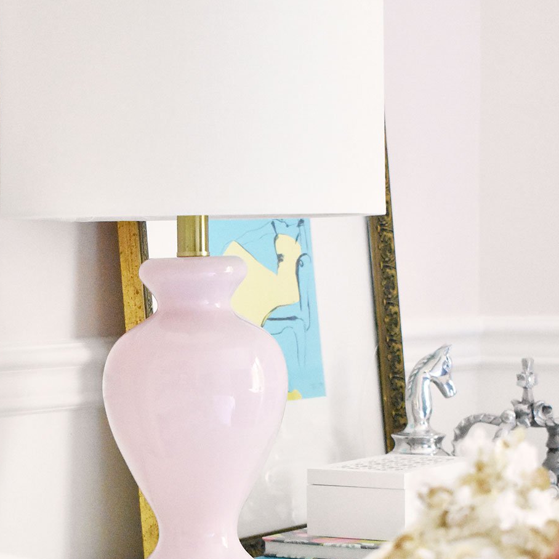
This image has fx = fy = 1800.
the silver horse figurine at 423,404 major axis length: 0.13 m
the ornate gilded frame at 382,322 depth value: 2.16 m
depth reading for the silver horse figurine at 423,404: 2.03 m
